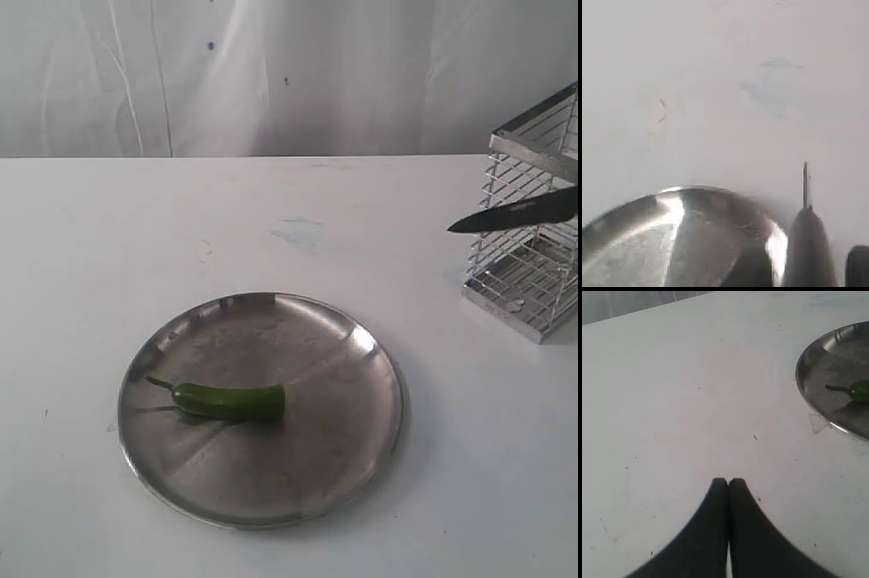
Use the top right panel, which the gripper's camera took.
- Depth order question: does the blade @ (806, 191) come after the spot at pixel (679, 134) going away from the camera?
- No.
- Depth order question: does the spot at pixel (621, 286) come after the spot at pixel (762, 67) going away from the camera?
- No.
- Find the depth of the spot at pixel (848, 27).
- 57.0 cm.
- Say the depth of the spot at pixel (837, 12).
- 58.9 cm.
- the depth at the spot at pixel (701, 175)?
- 53.6 cm.
